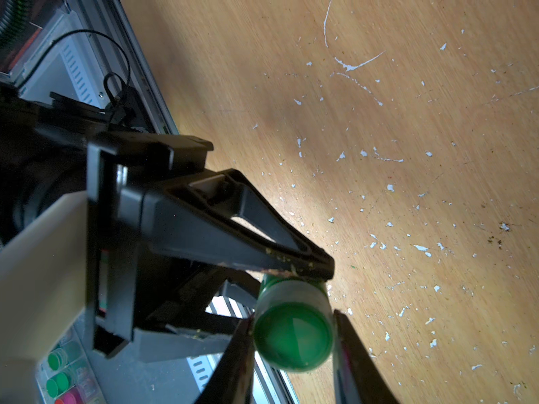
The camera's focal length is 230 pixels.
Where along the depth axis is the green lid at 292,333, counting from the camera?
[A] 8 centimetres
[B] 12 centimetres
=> [A]
